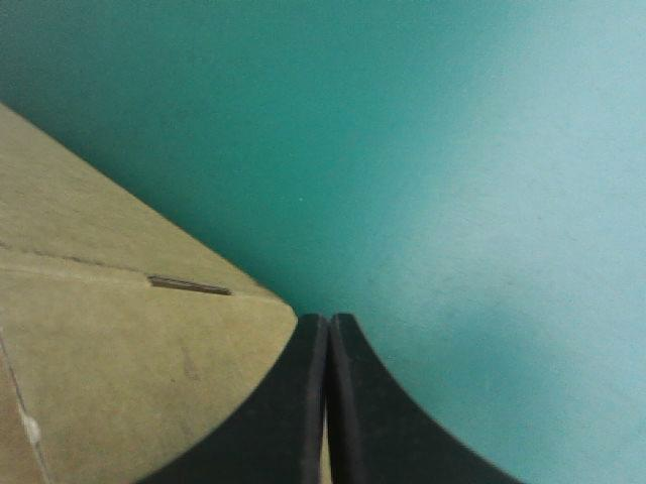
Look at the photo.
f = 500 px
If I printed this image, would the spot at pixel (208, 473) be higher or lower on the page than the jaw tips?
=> Lower.
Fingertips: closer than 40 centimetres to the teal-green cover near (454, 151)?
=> Yes.
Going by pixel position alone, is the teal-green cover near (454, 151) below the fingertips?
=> No.
